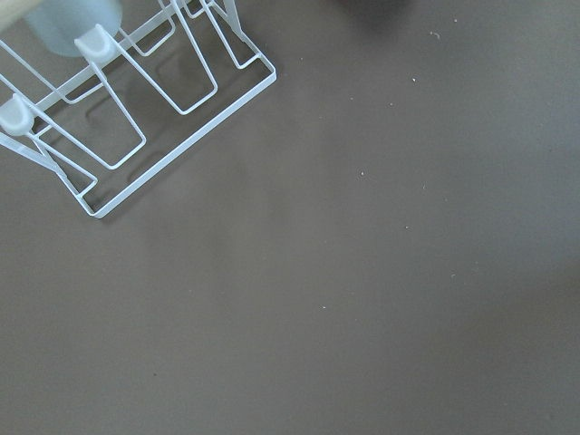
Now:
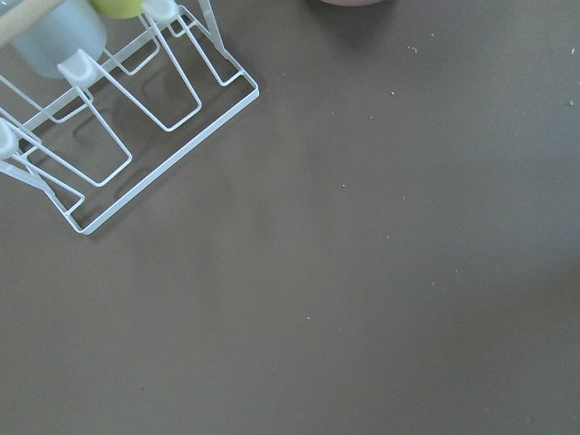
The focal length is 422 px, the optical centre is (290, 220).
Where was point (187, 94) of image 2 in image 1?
[202, 77]
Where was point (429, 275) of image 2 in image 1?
[447, 267]
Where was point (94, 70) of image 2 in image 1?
[112, 46]
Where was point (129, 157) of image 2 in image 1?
[143, 140]
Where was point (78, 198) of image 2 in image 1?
[90, 180]
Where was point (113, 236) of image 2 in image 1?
[126, 221]
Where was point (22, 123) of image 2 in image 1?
[34, 103]
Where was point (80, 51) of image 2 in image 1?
[98, 25]
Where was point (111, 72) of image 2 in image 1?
[127, 50]
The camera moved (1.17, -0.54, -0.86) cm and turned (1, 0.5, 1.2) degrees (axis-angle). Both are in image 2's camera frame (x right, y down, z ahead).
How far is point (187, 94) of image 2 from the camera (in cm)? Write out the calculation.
Same point in image 1: (202, 77)
Lens distortion: small
Without the rotation = (202, 77) rotated by (-1, -0.5, -1.2) degrees = (196, 87)
Disparity in x = 196 - 187 = 9 px, too small to triangulate
Depth by eye ≈ 43.8 cm
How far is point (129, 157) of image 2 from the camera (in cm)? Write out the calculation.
Same point in image 1: (143, 140)
Lens distortion: small
Without the rotation = (143, 140) rotated by (-1, -0.5, -1.2) degrees = (138, 150)
Disparity in x = 138 - 129 = 9 px, too small to triangulate
Depth by eye ≈ 42.5 cm
